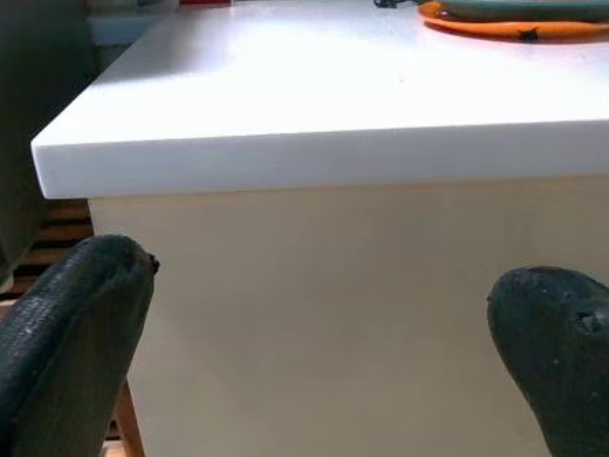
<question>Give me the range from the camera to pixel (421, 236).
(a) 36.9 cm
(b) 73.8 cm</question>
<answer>a</answer>
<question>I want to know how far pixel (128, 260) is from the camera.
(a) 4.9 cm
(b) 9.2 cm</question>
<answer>b</answer>
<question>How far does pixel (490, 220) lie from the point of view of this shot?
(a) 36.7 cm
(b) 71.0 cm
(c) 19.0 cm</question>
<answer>a</answer>
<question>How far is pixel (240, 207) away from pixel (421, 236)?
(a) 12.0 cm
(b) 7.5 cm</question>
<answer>a</answer>
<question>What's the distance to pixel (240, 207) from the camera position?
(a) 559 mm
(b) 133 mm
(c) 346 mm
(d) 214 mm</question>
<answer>c</answer>
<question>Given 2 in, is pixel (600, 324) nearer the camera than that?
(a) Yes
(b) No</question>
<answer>b</answer>
